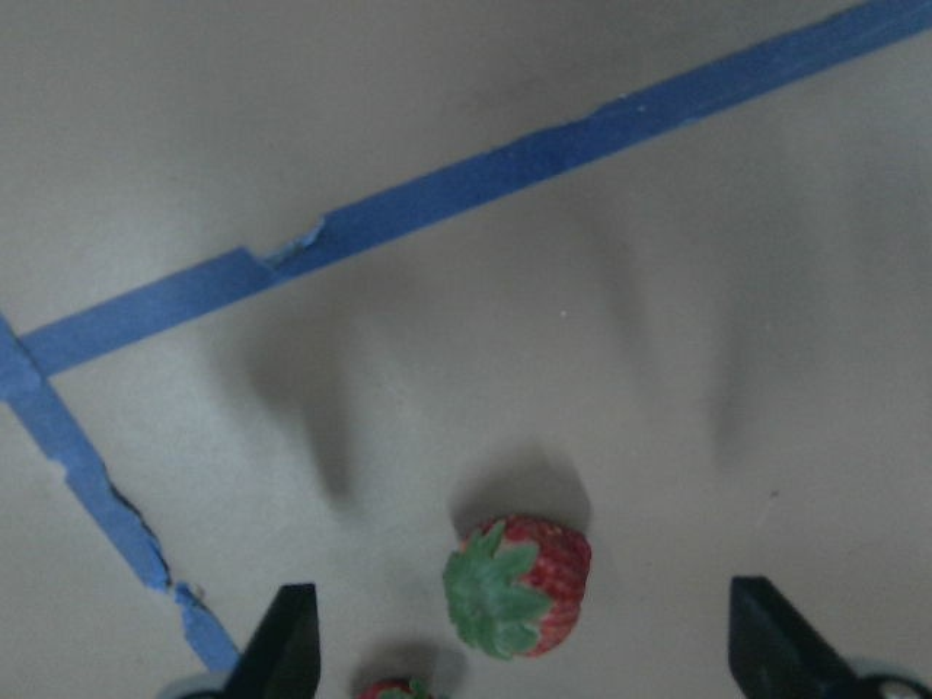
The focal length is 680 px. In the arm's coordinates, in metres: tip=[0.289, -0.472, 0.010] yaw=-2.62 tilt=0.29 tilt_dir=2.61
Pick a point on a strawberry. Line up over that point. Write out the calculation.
Strawberry: at (516, 575)
Spot straight below the gripper: (519, 595)
Gap right in the image ≈ -0.003 m
Gap up in the image ≈ 0.013 m
Image right, in the arm's axes = (cos(yaw), sin(yaw)) = (cos(-2.62), sin(-2.62)) = (-0.867, -0.498)
Image up, in the arm's axes = (-sin(yaw), cos(yaw)) = (0.498, -0.867)
Move = gap right * image right + gap up * image up = -0.003 * (-0.867, -0.498) + 0.013 * (0.498, -0.867) = (0.009, -0.010) m
New position = tip + move = (0.289, -0.472) + (0.009, -0.010) = (0.298, -0.482) m
Length of the move = sqrt(0.009^2 + (-0.010)^2) = 0.013 m
Lined up to begin with (within 0.02 m)? 0.013 < 0.02, so yes
